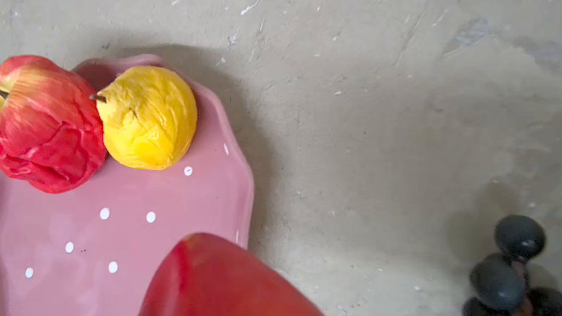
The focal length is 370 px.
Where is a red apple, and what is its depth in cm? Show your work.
Position in the image: (32, 119)
Edge pixels: (11, 176), (66, 71)
Span in the image = sqrt((66 - 11)^2 + (176 - 71)^2) = 119 px
True span ≈ 6.1 cm
Depth = focal length * true span / span in the image = 370 * 6.1 / 119 = 19.0 cm
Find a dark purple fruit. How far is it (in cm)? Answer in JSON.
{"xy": [518, 231], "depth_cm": 15.9}
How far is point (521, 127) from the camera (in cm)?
18.9
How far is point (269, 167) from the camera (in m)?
0.22
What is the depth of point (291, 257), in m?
0.20
